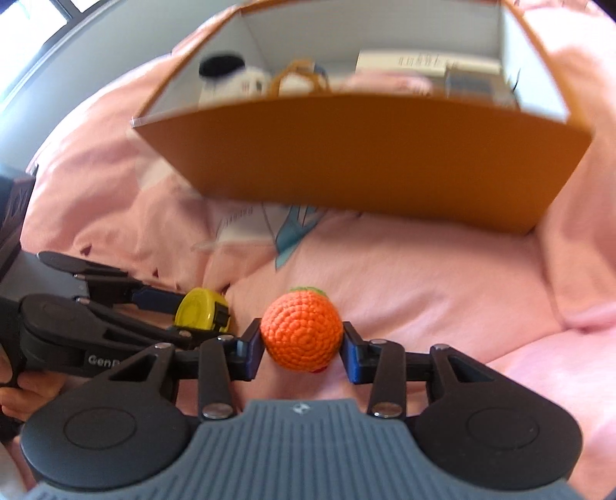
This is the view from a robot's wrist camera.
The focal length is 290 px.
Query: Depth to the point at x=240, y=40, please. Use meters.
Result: around 0.253 m
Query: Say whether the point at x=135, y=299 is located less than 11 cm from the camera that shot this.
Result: no
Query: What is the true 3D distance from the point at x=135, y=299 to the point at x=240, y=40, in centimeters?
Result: around 29.1 cm
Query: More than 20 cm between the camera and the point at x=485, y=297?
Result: no
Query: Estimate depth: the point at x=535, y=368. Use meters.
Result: around 0.106 m
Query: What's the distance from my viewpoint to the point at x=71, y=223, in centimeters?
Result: around 20.2 cm
